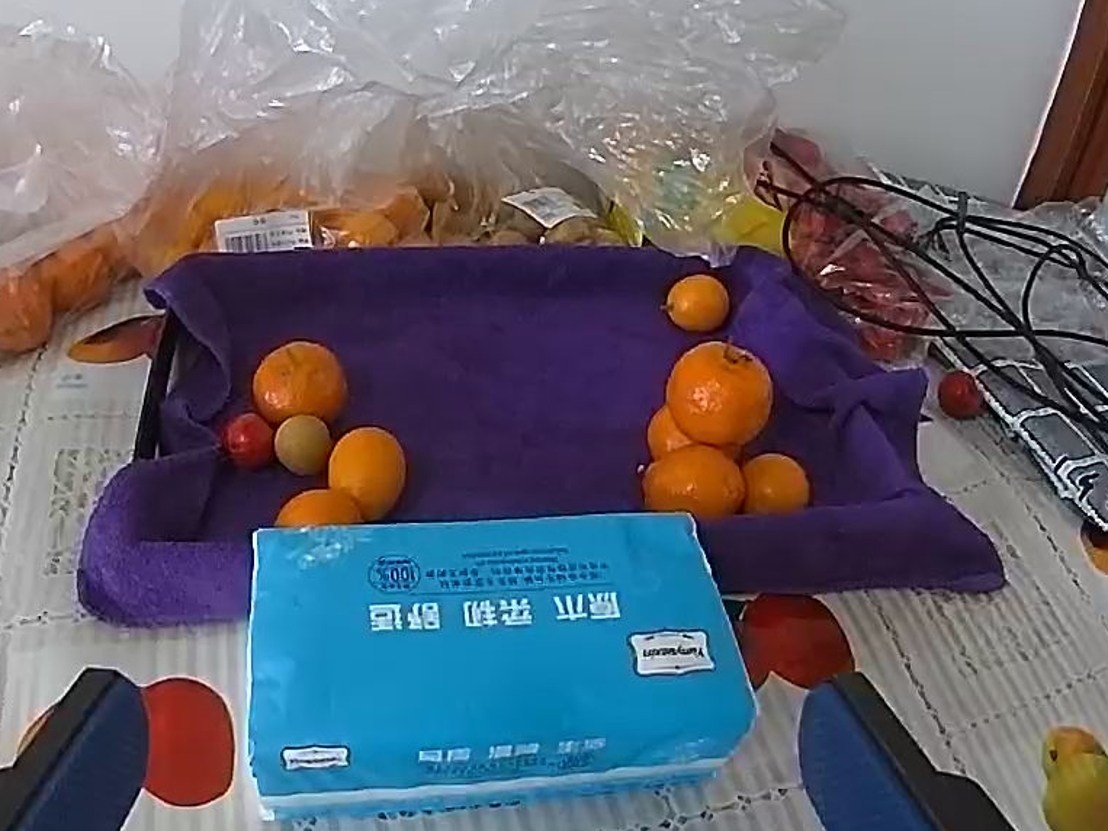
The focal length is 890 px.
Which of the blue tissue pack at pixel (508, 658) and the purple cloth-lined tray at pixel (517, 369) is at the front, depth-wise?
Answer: The closer one is the blue tissue pack.
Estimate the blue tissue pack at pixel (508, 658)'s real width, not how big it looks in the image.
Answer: 92 mm
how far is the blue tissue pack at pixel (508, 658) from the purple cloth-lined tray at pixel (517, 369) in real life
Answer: ~217 mm
